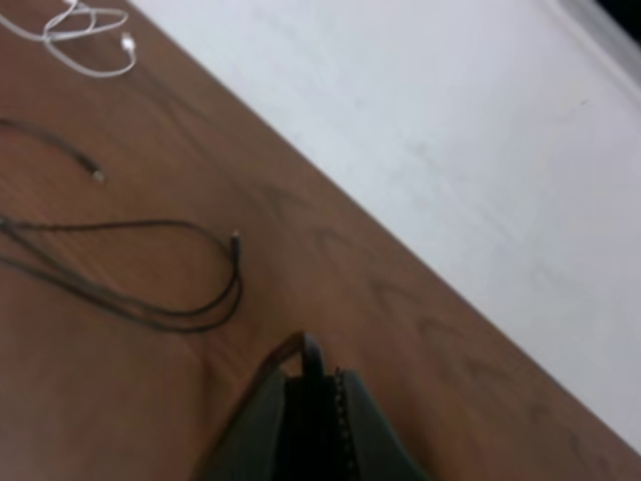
I want the one farther from the camera, the point at 457,219 or the point at 580,115. -> The point at 457,219.
At what distance from the camera does the point at 190,237 appear? -> About 51.1cm.
What distance separates the point at 38,301 from the camera? -> About 40.1cm.
Give me the direct distance from the point at 92,251 to the point at 245,449. -> About 44.8cm.
From this vantage point, how far off is the point at 92,251? -> About 44.7cm.
What is the depth value of the point at 16,420? -> About 35.5cm.
